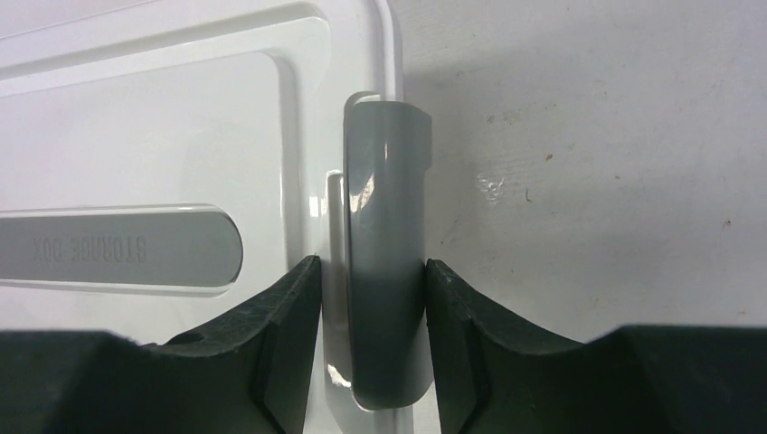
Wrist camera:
- Asked which side of the white lid at pixel (135, 117) the grey latch at pixel (384, 227) is on, which answer would be a lie, left or right?
= left
- If the image is cropped to the columns between its left edge and the white lid at pixel (135, 117)'s center, is the grey latch at pixel (384, 227)'s center inside the crop?
= no
